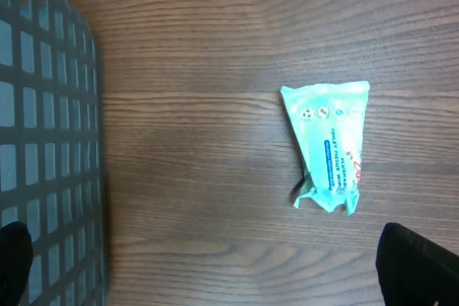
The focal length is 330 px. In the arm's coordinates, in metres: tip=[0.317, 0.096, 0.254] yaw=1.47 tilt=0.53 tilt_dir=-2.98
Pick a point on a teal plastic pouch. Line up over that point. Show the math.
Teal plastic pouch: at (324, 106)
Spot straight below the gripper: (233, 171)
Error right in the image ~ 0.090 m
Error up in the image ~ 0.066 m
Image right, in the arm's axes = (cos(yaw), sin(yaw)) = (cos(1.47), sin(1.47)) = (0.101, 0.995)
Image up, in the arm's axes = (-sin(yaw), cos(yaw)) = (-0.995, 0.101)
Move = error right * image right + error up * image up = 0.090 * (0.101, 0.995) + 0.066 * (-0.995, 0.101) = (-0.057, 0.096) m
Target = tip + move = (0.317, 0.096) + (-0.057, 0.096) = (0.260, 0.192) m
Distance to move = sqrt((-0.057)**2 + 0.096**2) = 0.112 m
Already lined up (within 0.02 m)? 0.112 >= 0.02, so no
